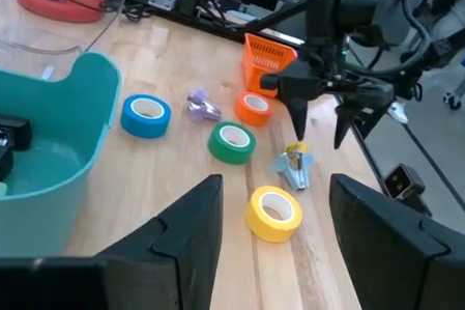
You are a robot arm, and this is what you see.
(1) Width across the green tape at (231,144), please.
Solution: 5.9 centimeters.
